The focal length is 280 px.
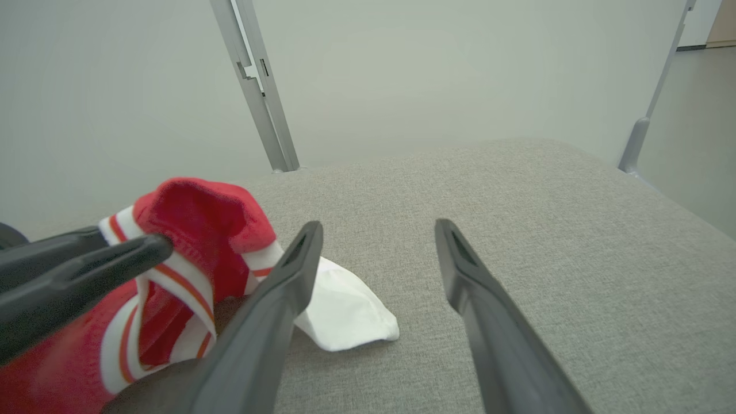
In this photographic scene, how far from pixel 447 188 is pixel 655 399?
0.789 ft

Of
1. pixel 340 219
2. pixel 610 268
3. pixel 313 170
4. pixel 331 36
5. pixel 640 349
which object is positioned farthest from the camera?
pixel 331 36

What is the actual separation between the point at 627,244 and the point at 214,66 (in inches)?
29.83

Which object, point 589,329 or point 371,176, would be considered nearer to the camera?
point 589,329

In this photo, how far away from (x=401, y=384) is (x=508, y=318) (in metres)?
0.135

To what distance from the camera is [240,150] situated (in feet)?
2.393

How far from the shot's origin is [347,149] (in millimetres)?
737

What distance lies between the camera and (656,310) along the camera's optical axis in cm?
18.6

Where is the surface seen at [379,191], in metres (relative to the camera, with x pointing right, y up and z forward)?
(0.016, 0.017, 0.350)

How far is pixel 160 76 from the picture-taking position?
0.618 m

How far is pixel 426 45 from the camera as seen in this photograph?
0.609 m

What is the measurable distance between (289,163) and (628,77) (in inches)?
34.38

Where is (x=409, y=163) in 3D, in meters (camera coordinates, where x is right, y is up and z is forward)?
(0.062, 0.063, 0.420)

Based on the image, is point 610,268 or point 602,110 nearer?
point 610,268

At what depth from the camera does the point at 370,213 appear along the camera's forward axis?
313 millimetres

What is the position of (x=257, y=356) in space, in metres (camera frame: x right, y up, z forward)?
(-0.024, -0.033, 0.060)

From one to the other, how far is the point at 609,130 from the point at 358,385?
92.3cm

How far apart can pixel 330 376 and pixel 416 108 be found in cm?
62.9

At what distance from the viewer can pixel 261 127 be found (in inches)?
27.58

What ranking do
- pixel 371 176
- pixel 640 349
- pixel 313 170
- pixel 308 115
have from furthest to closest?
pixel 308 115, pixel 313 170, pixel 371 176, pixel 640 349

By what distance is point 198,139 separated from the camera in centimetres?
70.4

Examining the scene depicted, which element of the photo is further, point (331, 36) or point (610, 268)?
point (331, 36)

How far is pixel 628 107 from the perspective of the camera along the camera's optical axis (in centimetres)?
70.7
